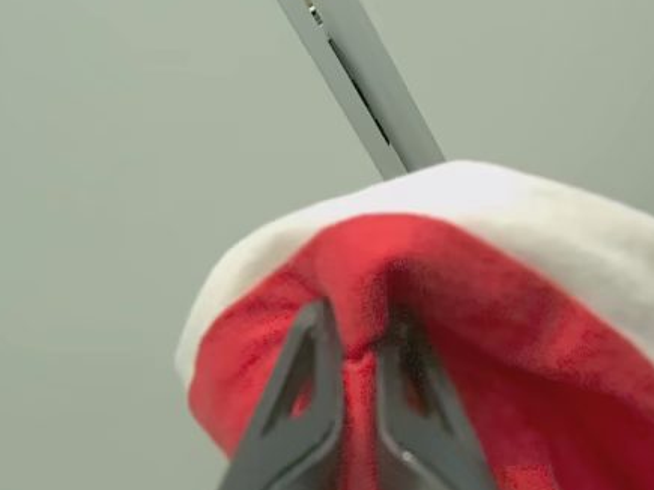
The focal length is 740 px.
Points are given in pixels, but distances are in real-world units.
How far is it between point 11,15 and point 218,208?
0.193 m

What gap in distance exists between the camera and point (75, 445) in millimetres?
482

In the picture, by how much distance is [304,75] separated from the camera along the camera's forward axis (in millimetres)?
637

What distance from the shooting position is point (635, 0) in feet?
3.137

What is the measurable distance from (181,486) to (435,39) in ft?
1.570

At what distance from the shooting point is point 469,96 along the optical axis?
2.462 feet

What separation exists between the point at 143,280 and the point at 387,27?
1.096ft

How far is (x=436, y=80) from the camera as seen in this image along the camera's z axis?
72.3cm

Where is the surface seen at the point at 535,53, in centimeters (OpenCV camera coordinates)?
(23.5, -21.4, 82.0)

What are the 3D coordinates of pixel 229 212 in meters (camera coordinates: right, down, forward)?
(-0.074, -0.026, 0.577)

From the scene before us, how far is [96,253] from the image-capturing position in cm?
50.4

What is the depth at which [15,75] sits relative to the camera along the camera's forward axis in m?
0.480

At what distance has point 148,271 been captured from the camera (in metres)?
0.528

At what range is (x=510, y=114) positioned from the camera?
2.575 ft

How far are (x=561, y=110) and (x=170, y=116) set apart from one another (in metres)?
0.483

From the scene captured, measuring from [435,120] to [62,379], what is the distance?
0.422m

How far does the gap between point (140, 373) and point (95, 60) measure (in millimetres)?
221

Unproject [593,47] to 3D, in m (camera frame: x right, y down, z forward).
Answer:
(0.325, -0.240, 0.890)
